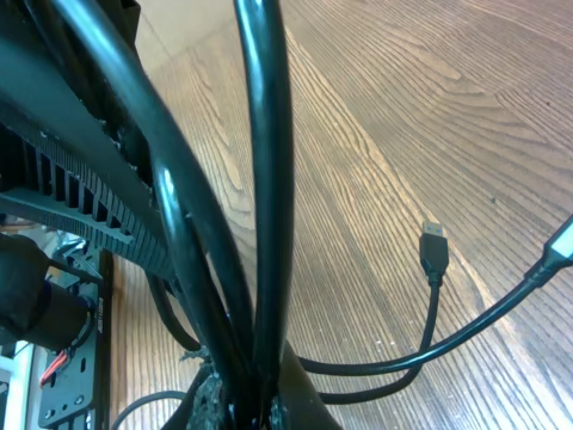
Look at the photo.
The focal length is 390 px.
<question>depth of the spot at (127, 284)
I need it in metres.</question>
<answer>0.472 m or so.</answer>
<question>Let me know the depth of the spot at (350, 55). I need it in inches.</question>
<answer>About 21.8 in from the camera.</answer>
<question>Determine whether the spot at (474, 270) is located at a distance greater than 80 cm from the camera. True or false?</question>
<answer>false</answer>
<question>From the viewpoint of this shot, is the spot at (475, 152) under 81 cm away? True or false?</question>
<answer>true</answer>
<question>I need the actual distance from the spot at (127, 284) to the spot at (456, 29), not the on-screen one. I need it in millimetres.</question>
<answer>~523 mm</answer>
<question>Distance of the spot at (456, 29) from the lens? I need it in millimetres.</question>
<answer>It's roughly 496 mm from the lens.</answer>
